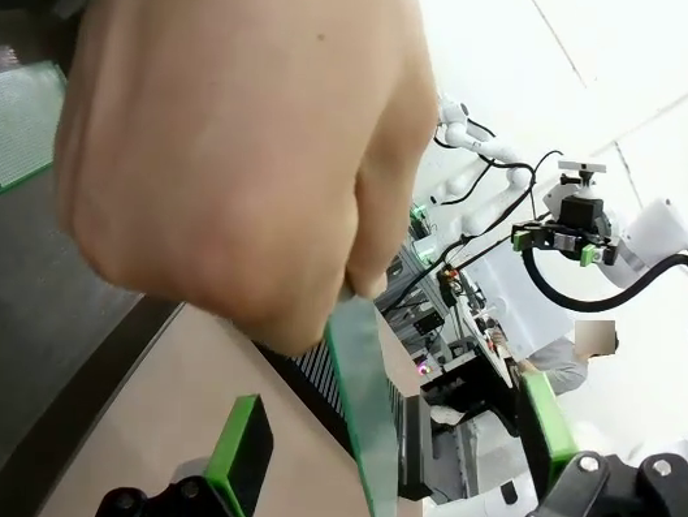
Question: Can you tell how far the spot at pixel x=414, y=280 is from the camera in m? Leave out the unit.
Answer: 2.32

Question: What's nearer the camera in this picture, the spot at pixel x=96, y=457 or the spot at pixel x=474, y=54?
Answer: spot at pixel x=96, y=457

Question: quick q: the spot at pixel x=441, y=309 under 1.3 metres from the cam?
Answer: No.

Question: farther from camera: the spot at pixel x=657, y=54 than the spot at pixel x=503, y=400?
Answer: Yes.

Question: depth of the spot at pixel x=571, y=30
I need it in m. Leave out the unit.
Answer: 3.27

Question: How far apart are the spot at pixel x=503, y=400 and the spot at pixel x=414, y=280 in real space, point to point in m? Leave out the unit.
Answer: 1.00

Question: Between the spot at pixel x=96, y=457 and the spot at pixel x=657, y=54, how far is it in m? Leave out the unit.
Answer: 4.56

